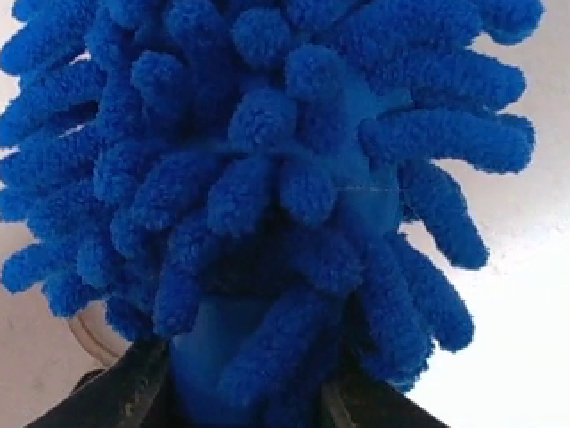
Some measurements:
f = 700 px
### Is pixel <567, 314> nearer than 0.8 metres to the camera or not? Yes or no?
Yes.

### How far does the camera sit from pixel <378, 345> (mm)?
It's 107 millimetres away.

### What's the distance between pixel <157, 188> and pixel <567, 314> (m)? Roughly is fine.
It comes to 0.26 metres.

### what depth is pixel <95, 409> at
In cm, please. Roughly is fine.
Approximately 9 centimetres.

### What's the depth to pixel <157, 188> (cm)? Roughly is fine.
10 centimetres or so.

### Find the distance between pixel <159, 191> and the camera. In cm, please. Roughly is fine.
I'd estimate 10 centimetres.

